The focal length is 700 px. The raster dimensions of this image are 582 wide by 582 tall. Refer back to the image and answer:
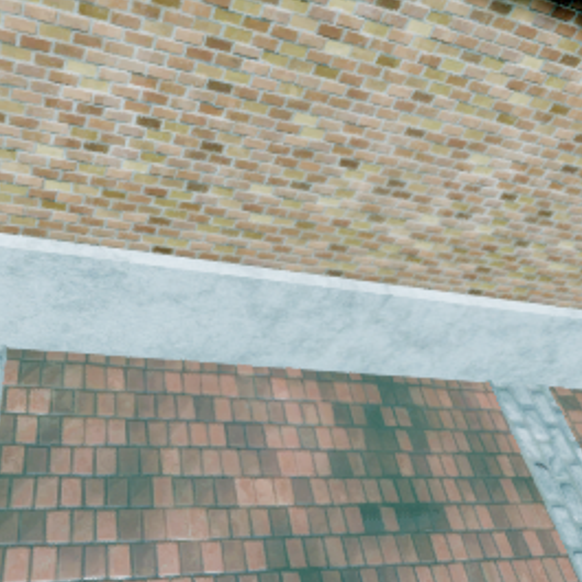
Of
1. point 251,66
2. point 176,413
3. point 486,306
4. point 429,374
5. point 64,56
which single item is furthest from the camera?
point 429,374

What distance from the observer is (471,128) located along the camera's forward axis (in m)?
3.97

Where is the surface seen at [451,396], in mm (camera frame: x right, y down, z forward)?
(1287, 820, 5620)

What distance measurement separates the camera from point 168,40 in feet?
10.6

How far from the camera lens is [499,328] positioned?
5.34 meters

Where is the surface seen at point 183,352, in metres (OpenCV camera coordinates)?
(-0.72, 0.40, 4.82)

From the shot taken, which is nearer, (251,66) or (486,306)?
(251,66)

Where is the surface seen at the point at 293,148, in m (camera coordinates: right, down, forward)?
(0.02, -0.80, 3.84)

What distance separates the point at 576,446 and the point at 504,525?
1.21 m

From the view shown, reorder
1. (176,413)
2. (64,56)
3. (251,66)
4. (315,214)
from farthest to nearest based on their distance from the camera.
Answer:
(176,413) → (315,214) → (251,66) → (64,56)

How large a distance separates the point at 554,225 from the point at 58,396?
3.42 meters

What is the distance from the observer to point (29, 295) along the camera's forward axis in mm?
4155

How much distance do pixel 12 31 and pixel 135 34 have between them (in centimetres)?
53

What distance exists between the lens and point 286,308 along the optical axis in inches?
184

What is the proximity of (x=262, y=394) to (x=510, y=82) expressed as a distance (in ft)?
8.54

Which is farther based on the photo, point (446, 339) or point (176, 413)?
point (446, 339)

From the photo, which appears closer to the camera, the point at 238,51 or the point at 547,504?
the point at 238,51

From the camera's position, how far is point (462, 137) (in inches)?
158

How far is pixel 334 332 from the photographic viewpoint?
499cm

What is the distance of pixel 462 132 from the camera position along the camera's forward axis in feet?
13.0

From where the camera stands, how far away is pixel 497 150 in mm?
4128

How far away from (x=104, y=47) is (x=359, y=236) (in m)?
1.96

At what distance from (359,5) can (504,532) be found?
11.8 feet
